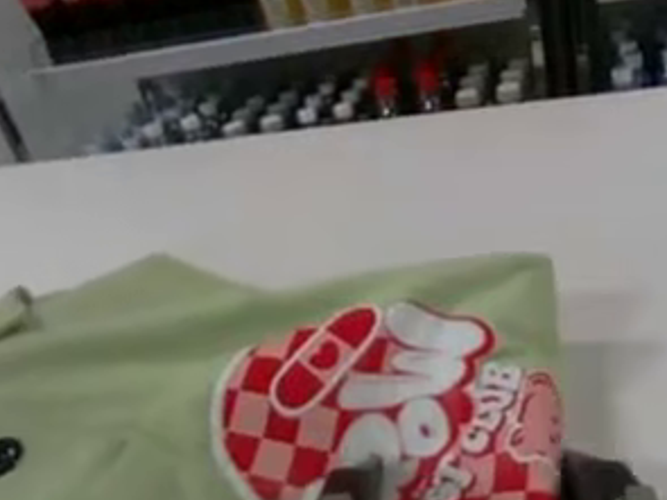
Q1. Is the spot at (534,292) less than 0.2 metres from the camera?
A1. no

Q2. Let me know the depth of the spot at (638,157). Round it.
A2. 40 centimetres

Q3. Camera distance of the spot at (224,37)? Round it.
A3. 135 centimetres

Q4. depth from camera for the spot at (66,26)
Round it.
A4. 145 centimetres

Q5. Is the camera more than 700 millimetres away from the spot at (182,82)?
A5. yes

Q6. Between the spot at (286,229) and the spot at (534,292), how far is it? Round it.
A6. 18 centimetres

